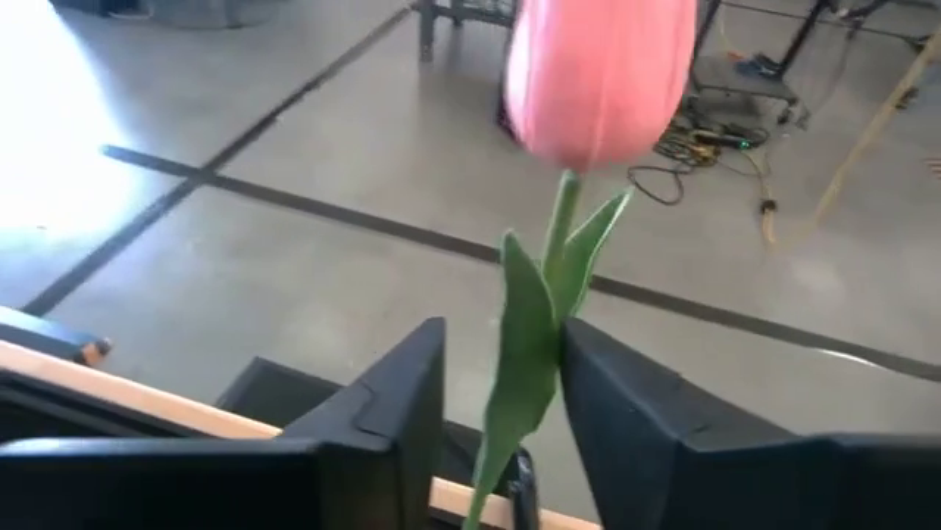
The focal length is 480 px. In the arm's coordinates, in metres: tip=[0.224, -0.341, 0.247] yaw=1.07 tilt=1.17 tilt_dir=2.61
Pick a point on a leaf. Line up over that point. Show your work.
Leaf: pixel (527, 362)
Going straight down, the gripper lands at: (514, 341)
Error right in the image ≈ 0.003 m
Error up in the image ≈ -0.004 m
Image right, in the arm's axes = (cos(yaw), sin(yaw)) = (cos(1.07), sin(1.07)) = (0.480, 0.877)
Image up, in the arm's axes = (-sin(yaw), cos(yaw)) = (-0.877, 0.480)
Move = error right × image right + error up × image up = 0.003 × (0.480, 0.877) + (-0.004) × (-0.877, 0.480) = (0.005, 0.001) m
Target = tip + move = (0.224, -0.341) + (0.005, 0.001) = (0.229, -0.340) m
Length of the move = √(0.005² + 0.001²) = 0.005 m
Lined up before moving (within 0.02 m)? 0.005 < 0.02, so yes
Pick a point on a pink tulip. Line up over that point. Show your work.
Pink tulip: pixel (603, 50)
Going straight down, the gripper lands at: (514, 341)
Error right in the image ≈ 0.010 m
Error up in the image ≈ 0.023 m
Image right, in the arm's axes = (cos(yaw), sin(yaw)) = (cos(1.07), sin(1.07)) = (0.480, 0.877)
Image up, in the arm's axes = (-sin(yaw), cos(yaw)) = (-0.877, 0.480)
Move = error right × image right + error up × image up = 0.010 × (0.480, 0.877) + 0.023 × (-0.877, 0.480) = (-0.015, 0.020) m
Target = tip + move = (0.224, -0.341) + (-0.015, 0.020) = (0.209, -0.321) m
Length of the move = √((-0.015)² + 0.020²) = 0.025 m
Lined up before moving (within 0.02 m)? 0.025 ≥ 0.02, so no
